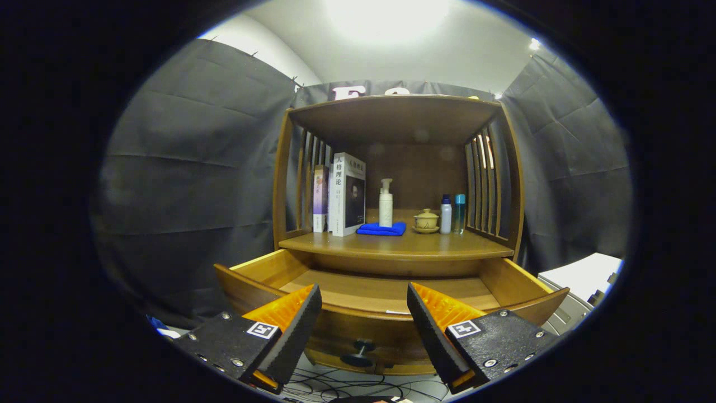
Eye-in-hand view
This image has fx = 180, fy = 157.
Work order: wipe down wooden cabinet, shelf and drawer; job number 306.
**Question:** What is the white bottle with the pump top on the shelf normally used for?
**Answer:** It is normally used for dispensing a liquid or foam, such as soap or lotion, by pressing the pump.

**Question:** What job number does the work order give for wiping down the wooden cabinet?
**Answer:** The work order gives job number 306.

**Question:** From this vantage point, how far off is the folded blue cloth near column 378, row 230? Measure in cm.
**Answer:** approximately 55.5 centimetres

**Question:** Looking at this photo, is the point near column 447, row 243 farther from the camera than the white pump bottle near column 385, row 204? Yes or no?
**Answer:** no

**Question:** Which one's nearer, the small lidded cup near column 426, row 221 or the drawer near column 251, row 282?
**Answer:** the drawer

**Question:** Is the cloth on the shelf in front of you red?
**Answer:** No, the cloth on the shelf is blue.

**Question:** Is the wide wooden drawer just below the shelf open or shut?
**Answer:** The wide wooden drawer is open.

